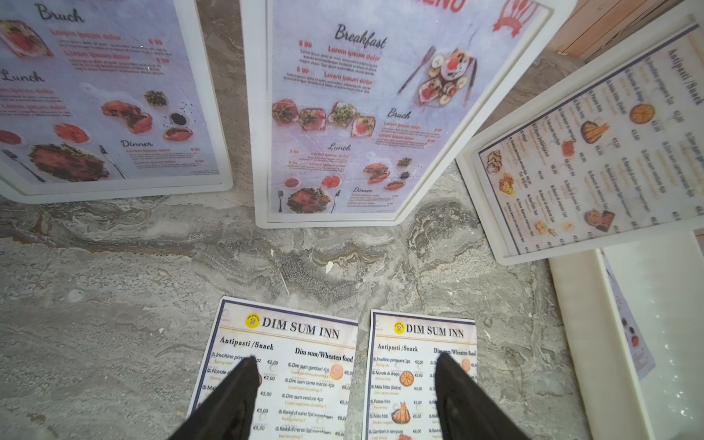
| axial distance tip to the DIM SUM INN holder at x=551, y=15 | 4.0 inches. |
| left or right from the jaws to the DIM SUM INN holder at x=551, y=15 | Right. |
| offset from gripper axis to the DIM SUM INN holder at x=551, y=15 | 4.3 inches right / 4.8 inches up. |
